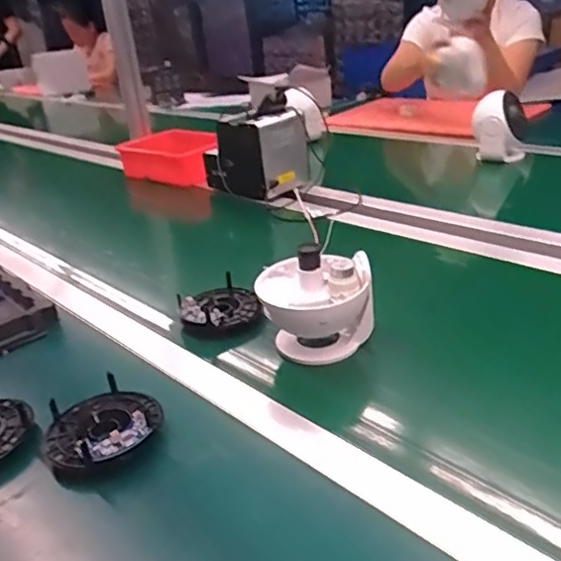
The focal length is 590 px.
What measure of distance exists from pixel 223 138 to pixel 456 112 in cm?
99.2

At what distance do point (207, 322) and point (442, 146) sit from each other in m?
1.462

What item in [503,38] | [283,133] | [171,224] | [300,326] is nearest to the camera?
[300,326]

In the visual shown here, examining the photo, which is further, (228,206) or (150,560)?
(228,206)

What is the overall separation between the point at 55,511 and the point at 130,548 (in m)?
0.082

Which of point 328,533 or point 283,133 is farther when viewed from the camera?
point 283,133

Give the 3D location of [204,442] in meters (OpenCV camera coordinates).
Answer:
(-0.064, 0.137, 0.500)

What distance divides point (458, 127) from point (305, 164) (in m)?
0.885

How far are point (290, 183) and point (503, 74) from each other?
2.725 feet

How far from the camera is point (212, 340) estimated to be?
2.266 feet

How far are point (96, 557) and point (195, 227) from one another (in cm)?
93.0

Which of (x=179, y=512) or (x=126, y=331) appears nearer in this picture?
(x=179, y=512)

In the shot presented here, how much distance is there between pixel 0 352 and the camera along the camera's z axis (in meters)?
0.701

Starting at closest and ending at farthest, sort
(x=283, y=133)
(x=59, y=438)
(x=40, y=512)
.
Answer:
(x=40, y=512) → (x=59, y=438) → (x=283, y=133)

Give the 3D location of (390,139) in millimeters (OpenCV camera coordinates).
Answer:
(348, -449, 1880)

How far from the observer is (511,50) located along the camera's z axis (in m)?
1.653

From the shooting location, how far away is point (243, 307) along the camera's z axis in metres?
0.725

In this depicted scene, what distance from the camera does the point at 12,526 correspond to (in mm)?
449

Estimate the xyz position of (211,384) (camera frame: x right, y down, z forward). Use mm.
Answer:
(-183, 275, 1570)

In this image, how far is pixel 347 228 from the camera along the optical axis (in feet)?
3.510

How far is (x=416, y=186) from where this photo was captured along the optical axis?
195.4cm

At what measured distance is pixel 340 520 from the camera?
410mm

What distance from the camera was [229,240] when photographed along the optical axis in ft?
3.944
